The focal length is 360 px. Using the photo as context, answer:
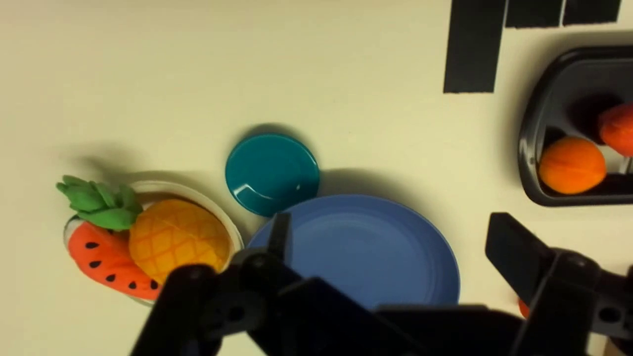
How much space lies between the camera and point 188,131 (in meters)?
0.374

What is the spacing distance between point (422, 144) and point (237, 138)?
0.193 m

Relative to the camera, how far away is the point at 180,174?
39.3 centimetres

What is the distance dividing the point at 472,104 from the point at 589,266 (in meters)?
0.279

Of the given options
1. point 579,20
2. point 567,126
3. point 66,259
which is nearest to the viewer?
point 579,20

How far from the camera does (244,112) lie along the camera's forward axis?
36.6cm

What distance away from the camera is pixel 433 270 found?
0.424m

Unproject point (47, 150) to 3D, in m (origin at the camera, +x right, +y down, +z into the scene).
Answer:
(-0.286, -0.031, 0.384)

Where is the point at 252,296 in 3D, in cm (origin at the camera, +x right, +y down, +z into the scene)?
(-2.0, 3.6, 11.2)

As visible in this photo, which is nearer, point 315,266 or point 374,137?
point 374,137

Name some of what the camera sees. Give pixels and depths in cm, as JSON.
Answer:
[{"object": "pale dish", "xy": [158, 185], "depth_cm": 38.5}, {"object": "watermelon", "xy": [106, 259], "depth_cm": 37.1}, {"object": "plate", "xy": [366, 247], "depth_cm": 42.2}, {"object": "plush pineapple", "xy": [175, 234], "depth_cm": 33.9}]

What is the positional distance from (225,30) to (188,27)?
3.4 cm

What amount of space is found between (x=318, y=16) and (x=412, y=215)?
217 millimetres

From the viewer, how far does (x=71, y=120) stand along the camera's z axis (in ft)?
1.218

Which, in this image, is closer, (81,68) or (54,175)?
(81,68)

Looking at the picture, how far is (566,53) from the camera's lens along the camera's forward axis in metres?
0.334

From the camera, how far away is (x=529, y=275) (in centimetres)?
12.8

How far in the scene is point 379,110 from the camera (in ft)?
1.197
